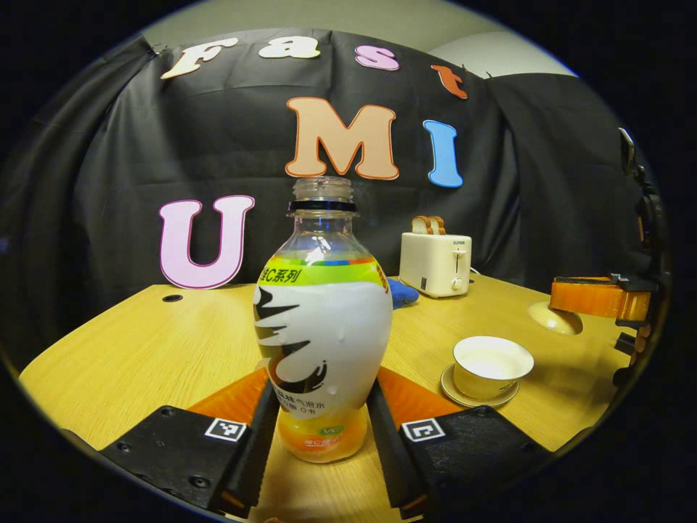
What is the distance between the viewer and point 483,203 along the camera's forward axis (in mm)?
802

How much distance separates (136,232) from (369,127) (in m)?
0.797

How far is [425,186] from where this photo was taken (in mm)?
720

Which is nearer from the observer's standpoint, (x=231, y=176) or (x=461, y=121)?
(x=231, y=176)

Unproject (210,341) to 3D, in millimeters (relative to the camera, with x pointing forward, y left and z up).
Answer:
(269, 192, -130)

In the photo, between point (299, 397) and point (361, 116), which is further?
point (361, 116)

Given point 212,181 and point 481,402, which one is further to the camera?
point 212,181

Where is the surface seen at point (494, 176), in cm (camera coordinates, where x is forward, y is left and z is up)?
(79.2, -63.9, 40.7)

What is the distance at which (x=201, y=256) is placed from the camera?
545 millimetres

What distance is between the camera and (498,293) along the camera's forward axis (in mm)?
554

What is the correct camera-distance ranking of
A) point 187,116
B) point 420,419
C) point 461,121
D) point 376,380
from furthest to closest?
point 461,121
point 187,116
point 376,380
point 420,419

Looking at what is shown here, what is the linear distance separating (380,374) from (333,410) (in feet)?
0.131

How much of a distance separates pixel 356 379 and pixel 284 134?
0.683 meters

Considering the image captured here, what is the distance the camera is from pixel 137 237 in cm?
45.7

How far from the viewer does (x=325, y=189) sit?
9.4cm

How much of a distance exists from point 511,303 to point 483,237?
449mm

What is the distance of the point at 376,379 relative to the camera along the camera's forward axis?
0.118 meters

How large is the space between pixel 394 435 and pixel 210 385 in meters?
0.205

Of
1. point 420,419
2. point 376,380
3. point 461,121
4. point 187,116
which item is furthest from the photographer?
point 461,121

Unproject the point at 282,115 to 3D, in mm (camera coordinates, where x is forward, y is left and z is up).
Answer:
(535, 178, 487)

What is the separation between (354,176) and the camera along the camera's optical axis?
2.099 ft

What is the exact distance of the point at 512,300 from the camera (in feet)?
1.635

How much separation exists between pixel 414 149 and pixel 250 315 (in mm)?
742
